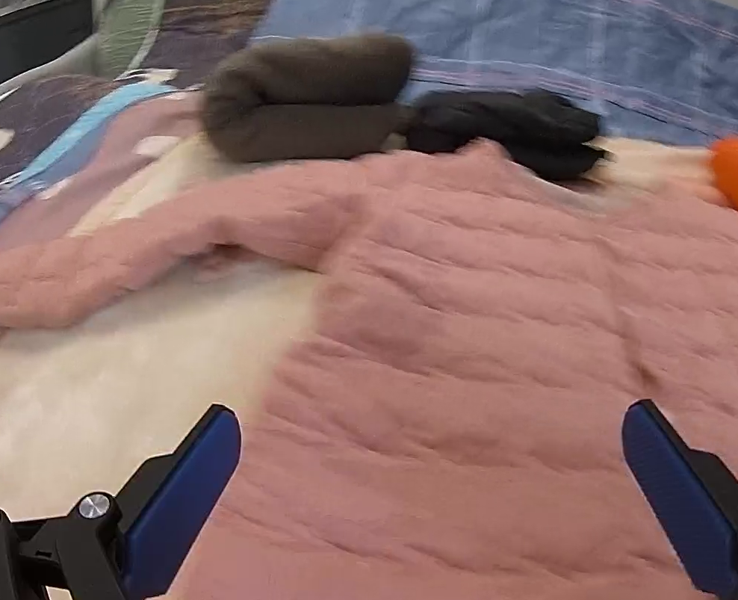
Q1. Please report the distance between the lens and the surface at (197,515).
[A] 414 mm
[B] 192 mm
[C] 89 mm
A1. C

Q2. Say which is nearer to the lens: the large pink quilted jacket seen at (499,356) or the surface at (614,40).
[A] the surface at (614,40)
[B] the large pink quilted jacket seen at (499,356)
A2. B

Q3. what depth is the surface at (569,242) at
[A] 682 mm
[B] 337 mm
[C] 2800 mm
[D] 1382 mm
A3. B

